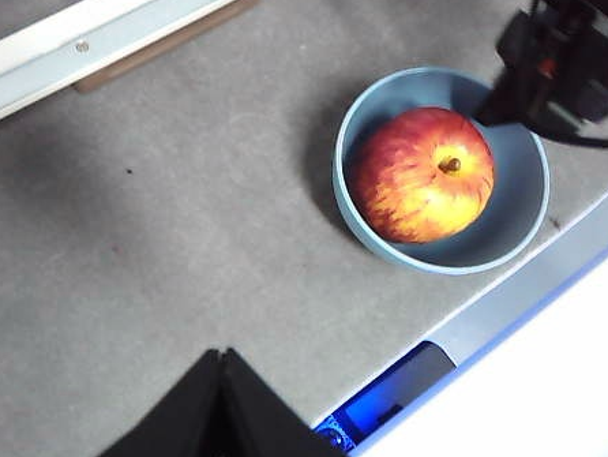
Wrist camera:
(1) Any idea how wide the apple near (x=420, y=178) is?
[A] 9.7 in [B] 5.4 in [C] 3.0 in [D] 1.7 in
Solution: [C]
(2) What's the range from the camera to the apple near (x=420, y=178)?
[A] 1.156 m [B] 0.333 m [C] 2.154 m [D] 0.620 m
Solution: [B]
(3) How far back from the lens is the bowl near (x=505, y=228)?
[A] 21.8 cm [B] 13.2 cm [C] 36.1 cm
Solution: [C]
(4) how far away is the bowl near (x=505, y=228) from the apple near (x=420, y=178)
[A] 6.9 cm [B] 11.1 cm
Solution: [A]
